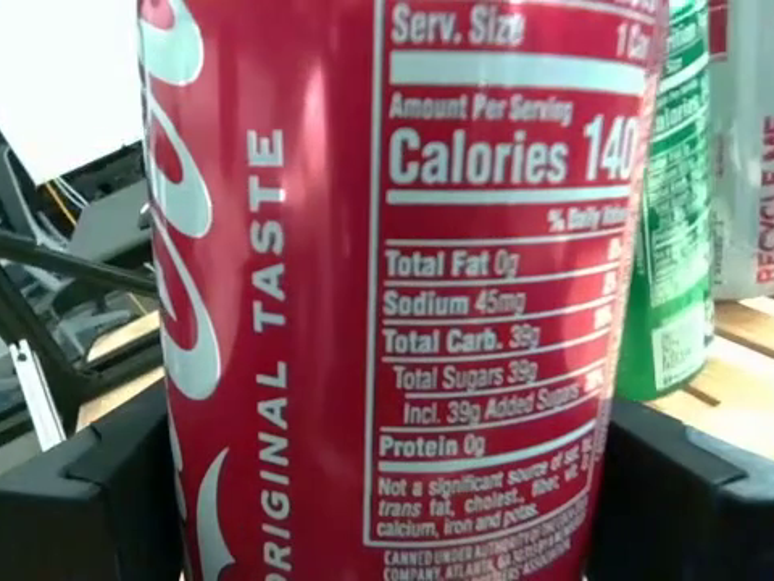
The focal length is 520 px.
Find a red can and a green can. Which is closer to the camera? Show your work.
Red can: pixel (368, 276), depth: about 5.4 cm
Green can: pixel (668, 192), depth: about 13.6 cm
Compare the depths: 5.4 < 13.6
Closer: red can
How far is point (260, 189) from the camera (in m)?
0.055
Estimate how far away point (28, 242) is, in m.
0.568
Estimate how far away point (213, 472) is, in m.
0.066
